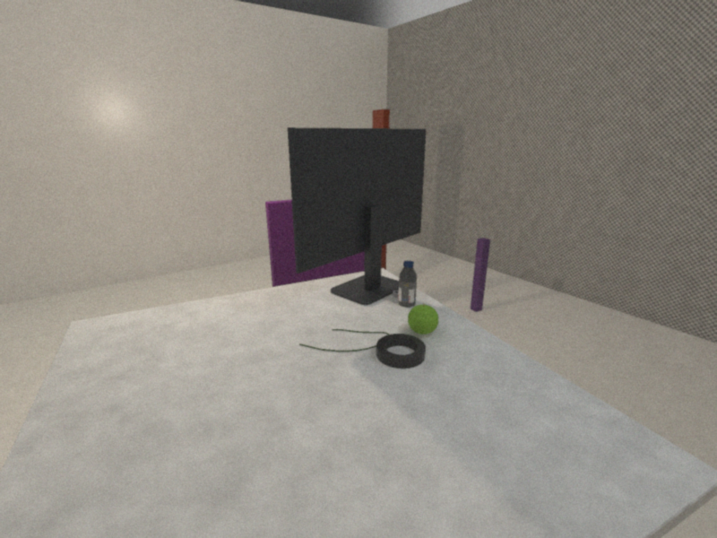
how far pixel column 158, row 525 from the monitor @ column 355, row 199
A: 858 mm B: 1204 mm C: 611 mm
A
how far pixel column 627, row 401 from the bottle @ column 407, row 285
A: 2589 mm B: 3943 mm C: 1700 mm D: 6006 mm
C
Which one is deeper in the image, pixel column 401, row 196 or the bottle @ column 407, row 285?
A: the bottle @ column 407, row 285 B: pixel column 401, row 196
B
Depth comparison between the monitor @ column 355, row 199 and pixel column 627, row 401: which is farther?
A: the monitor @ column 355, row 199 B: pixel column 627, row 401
B
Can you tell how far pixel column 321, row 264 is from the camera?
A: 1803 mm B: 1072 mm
B
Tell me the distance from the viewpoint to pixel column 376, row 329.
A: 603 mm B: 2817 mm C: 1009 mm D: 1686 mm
C
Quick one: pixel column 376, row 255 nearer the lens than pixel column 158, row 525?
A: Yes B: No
B
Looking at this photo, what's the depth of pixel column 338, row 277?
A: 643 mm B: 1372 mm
B
